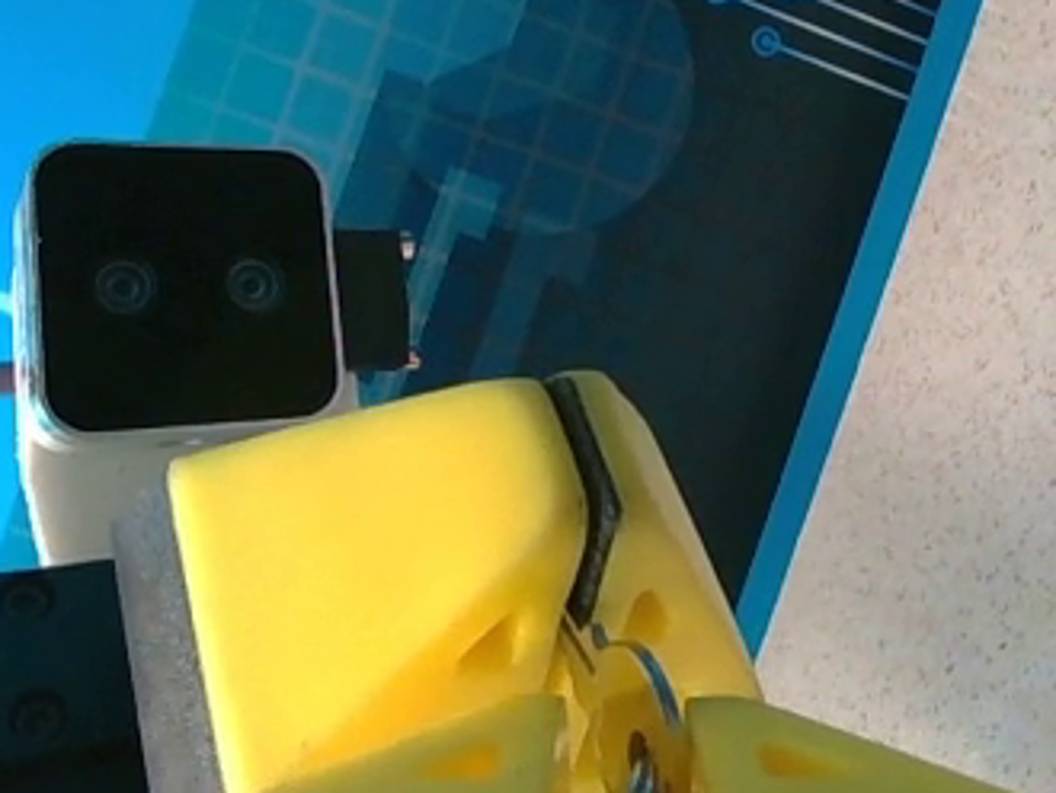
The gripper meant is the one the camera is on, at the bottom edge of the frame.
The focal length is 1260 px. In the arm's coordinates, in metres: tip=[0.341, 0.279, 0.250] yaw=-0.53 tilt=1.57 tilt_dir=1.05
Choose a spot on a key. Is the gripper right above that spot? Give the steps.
Key: pixel (641, 727)
Going straight down, the gripper lands at: (625, 756)
Gap right in the picture ≈ -0.002 m
Gap up in the picture ≈ 0.006 m
Picture right, in the arm's axes = (cos(yaw), sin(yaw)) = (cos(-0.53), sin(-0.53)) = (0.863, -0.506)
Picture up, in the arm's axes = (-sin(yaw), cos(yaw)) = (0.506, 0.863)
Move = gap right * picture right + gap up * picture up = -0.002 * (0.863, -0.506) + 0.006 * (0.506, 0.863) = (0.001, 0.006) m
Target = tip + move = (0.341, 0.279) + (0.001, 0.006) = (0.342, 0.285) m
Distance to move = sqrt(0.001^2 + 0.006^2) = 0.006 m
Lined up (within 0.02 m)? 0.006 < 0.02, so yes
